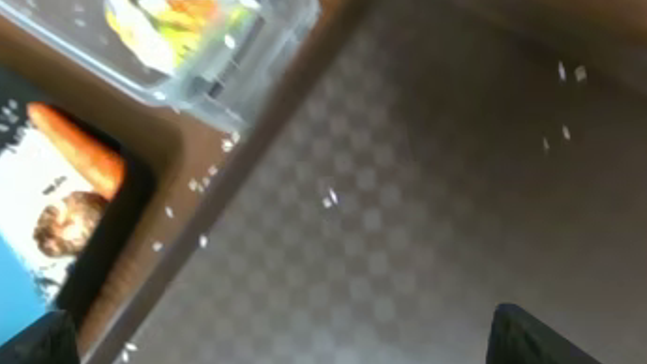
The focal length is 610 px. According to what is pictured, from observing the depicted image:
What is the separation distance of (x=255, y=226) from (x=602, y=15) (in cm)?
23.3

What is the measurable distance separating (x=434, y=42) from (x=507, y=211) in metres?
0.110

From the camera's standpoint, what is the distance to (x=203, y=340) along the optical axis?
1.229 feet

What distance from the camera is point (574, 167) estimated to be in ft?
1.061

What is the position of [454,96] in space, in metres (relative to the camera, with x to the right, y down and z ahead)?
(0.075, -0.050, 0.355)

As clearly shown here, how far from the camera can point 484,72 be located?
0.352m

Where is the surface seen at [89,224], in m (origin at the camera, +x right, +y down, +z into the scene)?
(-0.157, 0.028, 0.399)

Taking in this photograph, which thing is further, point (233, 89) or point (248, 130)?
point (248, 130)

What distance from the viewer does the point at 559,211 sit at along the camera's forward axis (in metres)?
0.321

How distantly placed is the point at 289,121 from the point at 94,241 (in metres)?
0.147

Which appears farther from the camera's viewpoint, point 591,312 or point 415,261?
point 415,261

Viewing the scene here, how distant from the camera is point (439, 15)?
370 millimetres

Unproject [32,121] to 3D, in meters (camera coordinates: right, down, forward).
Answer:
(-0.233, -0.049, 0.468)

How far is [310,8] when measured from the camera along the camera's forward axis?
0.389m

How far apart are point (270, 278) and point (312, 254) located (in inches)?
1.17

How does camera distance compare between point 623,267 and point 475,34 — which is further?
point 475,34

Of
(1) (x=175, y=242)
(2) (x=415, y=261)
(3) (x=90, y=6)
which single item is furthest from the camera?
(3) (x=90, y=6)

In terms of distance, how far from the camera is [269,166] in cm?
38.7

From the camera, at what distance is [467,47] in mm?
359

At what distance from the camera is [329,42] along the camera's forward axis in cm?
39.0

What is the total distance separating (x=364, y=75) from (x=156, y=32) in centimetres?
13.7

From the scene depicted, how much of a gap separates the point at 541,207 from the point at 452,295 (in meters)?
0.065

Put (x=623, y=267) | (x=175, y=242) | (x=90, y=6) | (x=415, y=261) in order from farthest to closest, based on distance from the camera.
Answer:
(x=90, y=6), (x=175, y=242), (x=415, y=261), (x=623, y=267)
